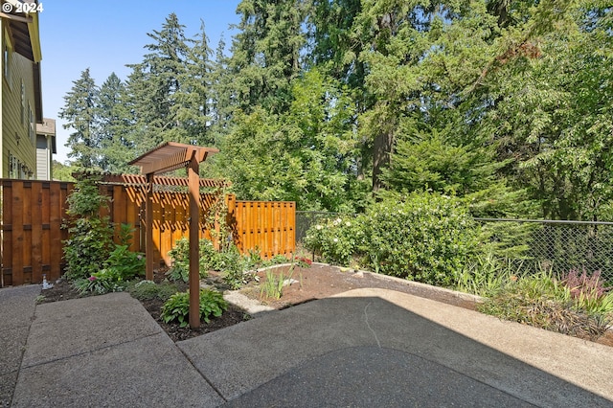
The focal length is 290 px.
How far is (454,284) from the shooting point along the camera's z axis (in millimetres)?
4621

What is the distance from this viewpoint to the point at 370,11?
28.4 feet

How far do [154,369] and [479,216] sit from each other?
6.72 m

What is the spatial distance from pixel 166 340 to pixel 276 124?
31.7 ft

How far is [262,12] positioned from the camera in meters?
13.4

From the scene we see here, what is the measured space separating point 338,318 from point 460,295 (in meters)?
2.06

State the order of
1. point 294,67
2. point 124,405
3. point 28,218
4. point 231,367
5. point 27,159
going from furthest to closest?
point 294,67, point 27,159, point 28,218, point 231,367, point 124,405

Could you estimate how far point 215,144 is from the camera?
67.5ft

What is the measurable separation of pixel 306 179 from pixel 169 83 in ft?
66.9

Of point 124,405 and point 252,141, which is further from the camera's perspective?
point 252,141

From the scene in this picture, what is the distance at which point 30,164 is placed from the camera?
34.3 feet

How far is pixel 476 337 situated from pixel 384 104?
6486 mm

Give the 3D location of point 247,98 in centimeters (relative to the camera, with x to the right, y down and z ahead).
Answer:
(-273, -491, 1367)

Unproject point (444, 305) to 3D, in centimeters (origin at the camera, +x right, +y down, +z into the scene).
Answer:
(176, 129, 375)

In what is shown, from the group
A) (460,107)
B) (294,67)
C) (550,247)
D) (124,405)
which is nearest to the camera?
(124,405)

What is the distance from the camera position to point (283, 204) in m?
6.86

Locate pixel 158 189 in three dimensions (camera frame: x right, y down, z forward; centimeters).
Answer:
(-285, -29, 568)

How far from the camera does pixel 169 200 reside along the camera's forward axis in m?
5.41

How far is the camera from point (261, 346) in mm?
2531

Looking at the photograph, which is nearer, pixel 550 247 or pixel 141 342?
pixel 141 342

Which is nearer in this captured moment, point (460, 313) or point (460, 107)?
point (460, 313)

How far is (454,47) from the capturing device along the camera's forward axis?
7.43 meters

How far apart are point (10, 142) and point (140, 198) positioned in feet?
12.9
